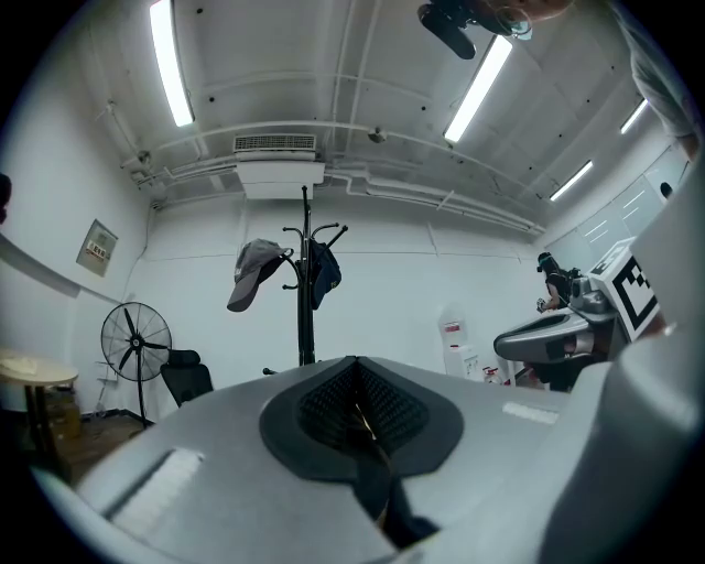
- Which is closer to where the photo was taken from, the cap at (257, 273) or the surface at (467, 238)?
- The cap at (257, 273).
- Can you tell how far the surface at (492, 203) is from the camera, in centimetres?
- 243.0 cm.
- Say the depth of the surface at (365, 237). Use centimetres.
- 209.2 cm.
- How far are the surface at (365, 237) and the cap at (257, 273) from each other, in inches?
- 69.5 in.
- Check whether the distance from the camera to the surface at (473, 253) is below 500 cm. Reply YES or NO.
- YES.
